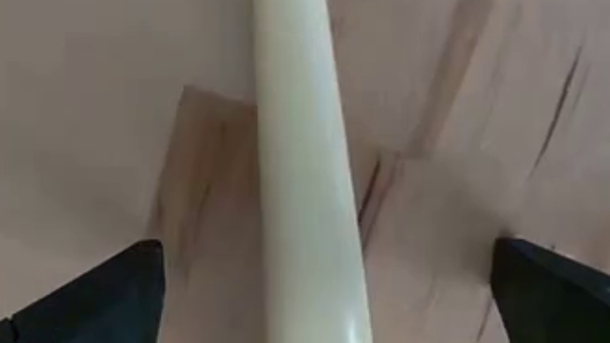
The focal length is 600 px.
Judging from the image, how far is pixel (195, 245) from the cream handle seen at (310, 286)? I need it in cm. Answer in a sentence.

From pixel (195, 245) to the cream handle seen at (310, 286) it is 2.6cm.

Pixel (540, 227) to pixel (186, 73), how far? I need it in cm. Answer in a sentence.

The distance of pixel (540, 227) from pixel (186, 73) is about 6.8cm.

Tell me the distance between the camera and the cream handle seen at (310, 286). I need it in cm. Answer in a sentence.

The depth of the cream handle seen at (310, 286) is 9.8cm.

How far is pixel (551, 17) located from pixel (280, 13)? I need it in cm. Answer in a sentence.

The real-world distance between pixel (551, 17) and pixel (280, 13) is approximately 4.3cm.

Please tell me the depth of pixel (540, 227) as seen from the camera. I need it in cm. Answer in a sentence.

The camera sees pixel (540, 227) at a depth of 11.0cm.

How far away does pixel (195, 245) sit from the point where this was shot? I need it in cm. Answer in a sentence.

The depth of pixel (195, 245) is 11.2cm.

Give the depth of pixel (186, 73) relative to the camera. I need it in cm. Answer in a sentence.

Pixel (186, 73) lies at roughly 10.0cm from the camera.

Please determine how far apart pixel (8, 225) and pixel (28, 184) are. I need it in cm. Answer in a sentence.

The Euclidean distance from pixel (8, 225) to pixel (28, 184) measures 1.0cm.

